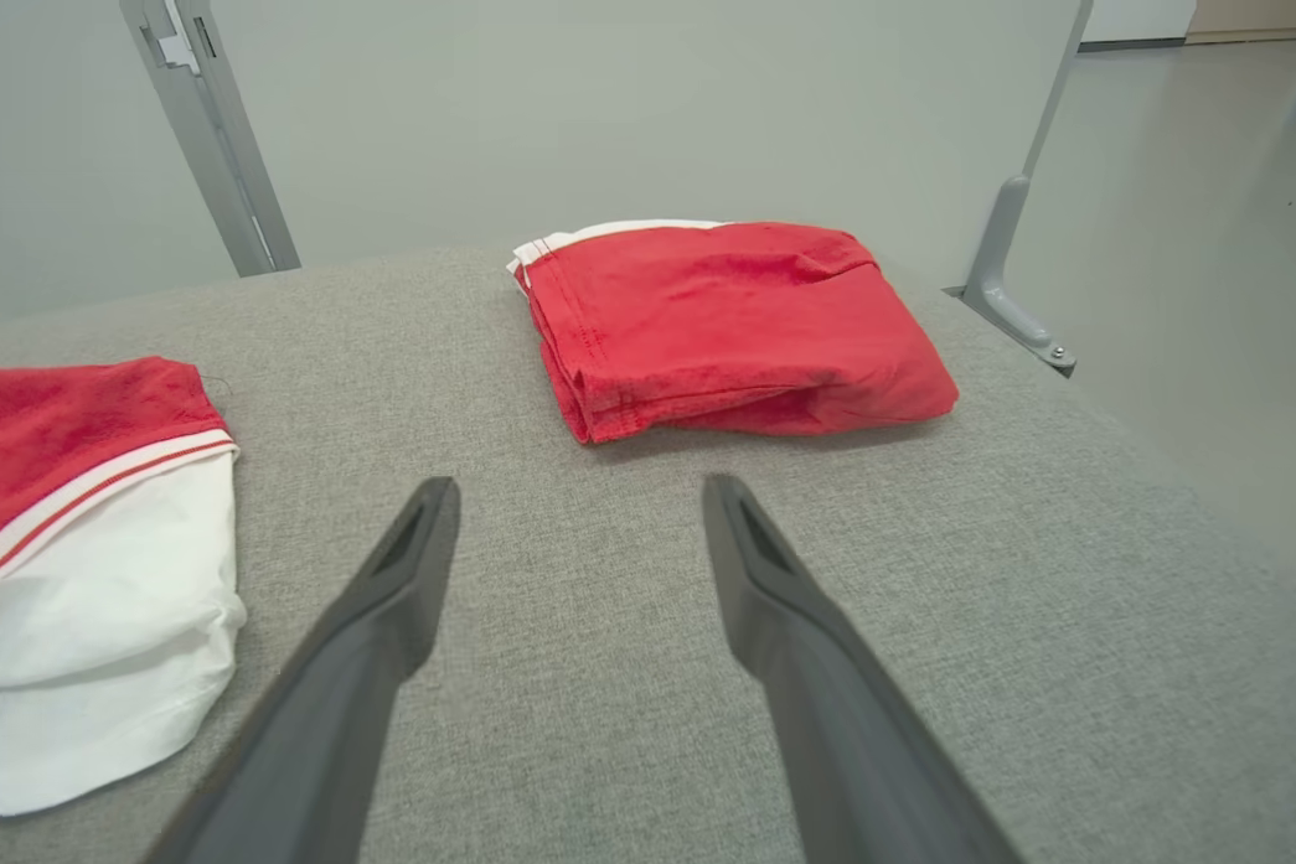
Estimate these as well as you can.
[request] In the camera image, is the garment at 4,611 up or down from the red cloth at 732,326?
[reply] down
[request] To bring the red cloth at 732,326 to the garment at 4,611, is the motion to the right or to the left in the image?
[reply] left
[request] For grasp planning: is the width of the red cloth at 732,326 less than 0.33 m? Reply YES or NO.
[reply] YES
